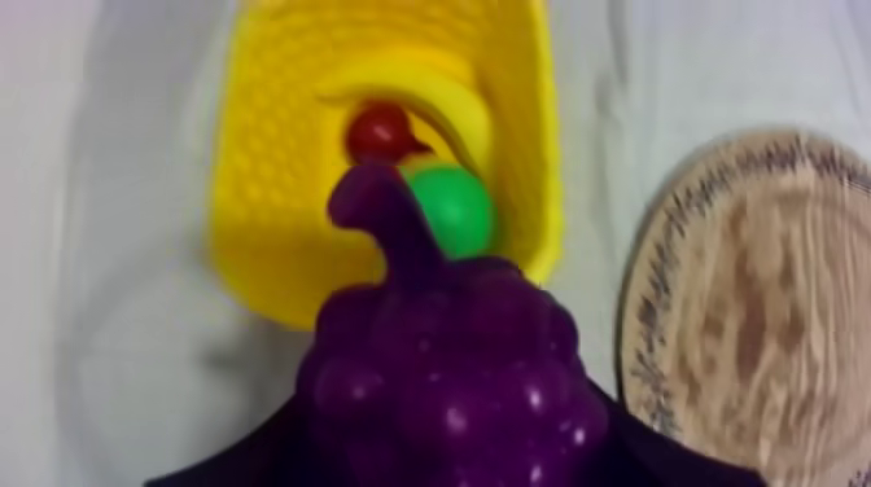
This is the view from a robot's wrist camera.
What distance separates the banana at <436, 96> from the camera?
37.2 cm
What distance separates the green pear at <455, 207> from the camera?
32.3 cm
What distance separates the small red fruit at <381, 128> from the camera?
35.5 cm
